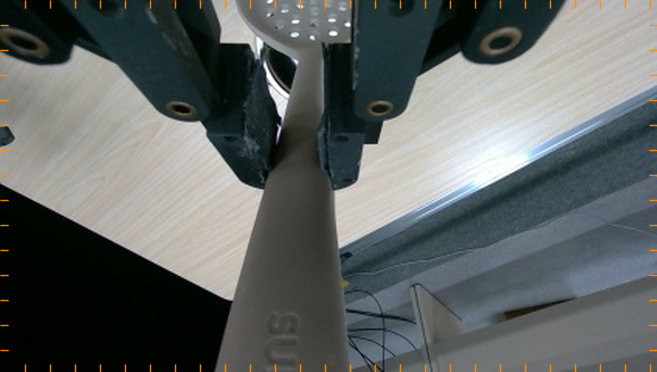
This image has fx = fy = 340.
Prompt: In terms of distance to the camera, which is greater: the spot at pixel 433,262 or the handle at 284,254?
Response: the spot at pixel 433,262

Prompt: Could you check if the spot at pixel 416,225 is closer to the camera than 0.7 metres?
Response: nope

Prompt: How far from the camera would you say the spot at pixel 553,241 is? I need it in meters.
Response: 1.42 metres

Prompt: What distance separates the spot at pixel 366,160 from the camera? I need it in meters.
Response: 0.46 metres

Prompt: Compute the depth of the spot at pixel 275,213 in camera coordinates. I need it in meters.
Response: 0.08 metres

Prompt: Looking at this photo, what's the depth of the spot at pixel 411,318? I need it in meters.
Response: 1.88 metres

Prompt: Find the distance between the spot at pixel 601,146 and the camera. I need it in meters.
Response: 1.12 metres

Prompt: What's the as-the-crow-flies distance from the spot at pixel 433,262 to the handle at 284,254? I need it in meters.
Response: 1.59 metres

